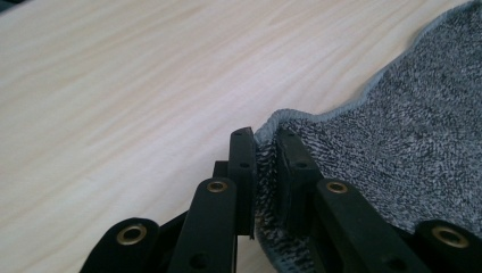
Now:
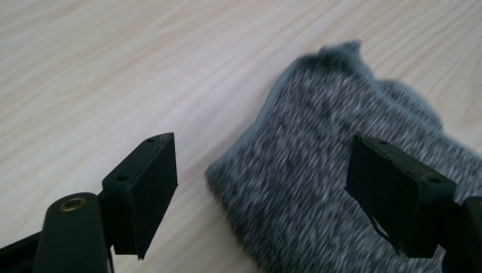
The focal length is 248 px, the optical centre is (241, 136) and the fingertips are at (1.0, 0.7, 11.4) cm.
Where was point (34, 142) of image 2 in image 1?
[176, 116]
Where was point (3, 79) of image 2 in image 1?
[147, 67]
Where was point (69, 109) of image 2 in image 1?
[201, 90]
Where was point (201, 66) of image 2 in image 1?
[309, 56]
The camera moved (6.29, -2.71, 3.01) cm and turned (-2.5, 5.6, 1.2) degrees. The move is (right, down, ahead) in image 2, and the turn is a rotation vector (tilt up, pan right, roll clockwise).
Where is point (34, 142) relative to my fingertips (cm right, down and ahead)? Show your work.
Same point in image 1: (176, 116)
Lens distortion: small
Corrected for the turn = (176, 116) rotated by (2.5, -5.6, -1.2) degrees = (148, 106)
Parallax in x = 148 − 34 = 114 px
Pixels from centre = 148 − 241 = -93 px
Depth = (focal length × move right − pixels from centre × move ahead) / parallax = (248 × 6.29 − (-93) × 3.01) / 114 = (1559.92 − (-279.93)) / 114 = 1839.85 / 114 = 16.1 cm
Right of the camera ≈ -13.6 cm
Down from the camera ≈ 0.4 cm
From the fingertips = (right, down, depth) − fingertips = (-13.6, 0.4, 16.1) − (1.0, 0.7, 11.4) = (-14.6, -0.3, 4.7) cm
Between the fingers? no
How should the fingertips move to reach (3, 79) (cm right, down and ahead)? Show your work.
Same point in image 1: (147, 67)
Lens distortion: small
Corrected for the turn = (147, 67) rotated by (2.5, -5.6, -1.2) degrees = (115, 54)
Parallax in x = 115 − 3 = 112 px
Pixels from centre = 115 − 241 = -126 px
Depth = (focal length × move right − pixels from centre × move ahead) / parallax = (248 × 6.29 − (-126) × 3.01) / 112 = (1559.92 − (-379.26)) / 112 = 1939.18 / 112 = 17.3 cm
Right of the camera ≈ -16.7 cm
Down from the camera ≈ -4.1 cm
From the fingertips = (right, down, depth) − fingertips = (-16.7, -4.1, 17.3) − (1.0, 0.7, 11.4) = (-17.7, -4.8, 5.9) cm
Between the fingers? no
